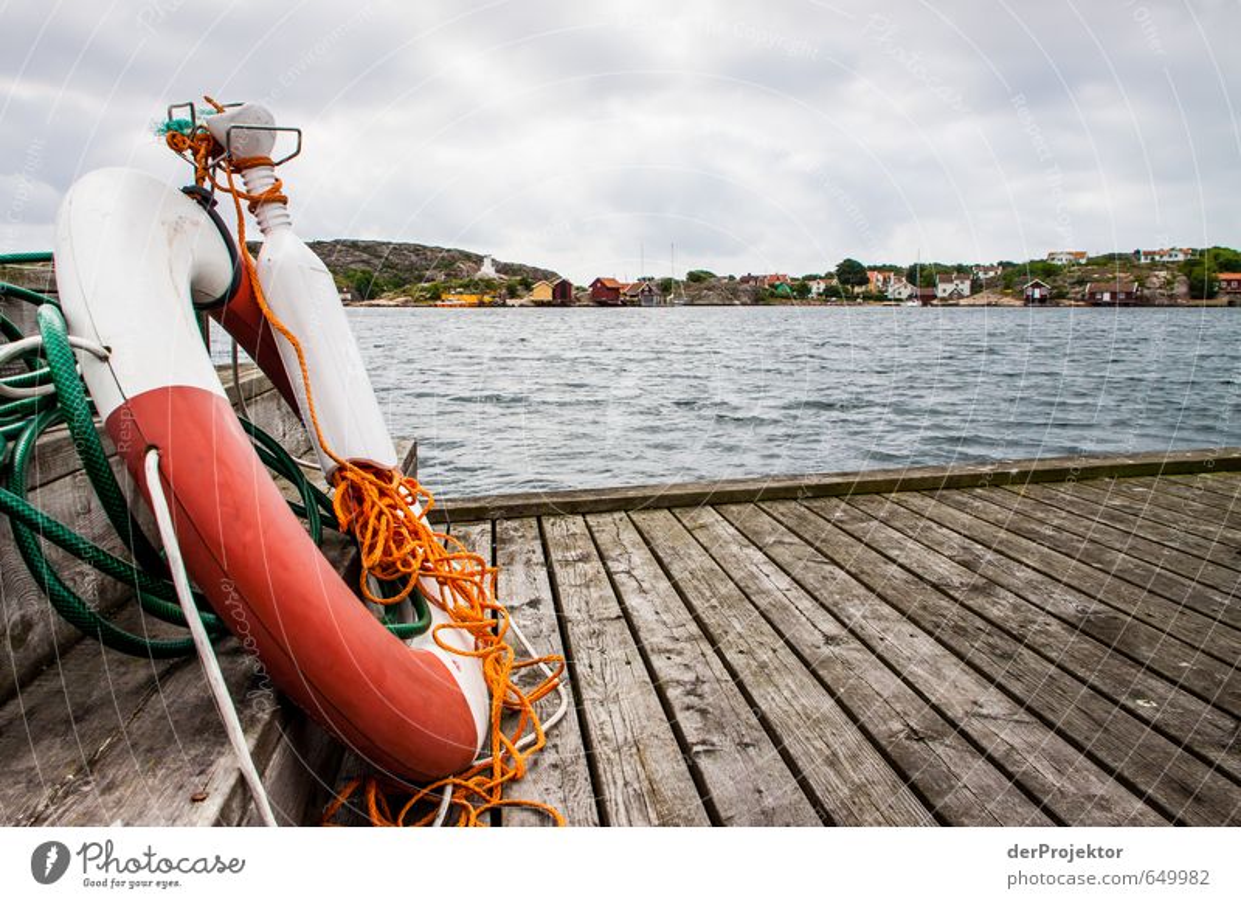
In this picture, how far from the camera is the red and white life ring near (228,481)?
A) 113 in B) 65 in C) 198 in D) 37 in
D
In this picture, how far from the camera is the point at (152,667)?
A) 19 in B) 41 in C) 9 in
B
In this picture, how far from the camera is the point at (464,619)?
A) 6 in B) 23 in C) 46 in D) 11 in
C
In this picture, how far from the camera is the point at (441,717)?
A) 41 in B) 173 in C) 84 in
A
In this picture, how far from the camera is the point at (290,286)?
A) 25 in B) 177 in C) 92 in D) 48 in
D
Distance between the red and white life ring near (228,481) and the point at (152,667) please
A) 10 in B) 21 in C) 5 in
A
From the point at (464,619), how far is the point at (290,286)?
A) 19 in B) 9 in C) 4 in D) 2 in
A
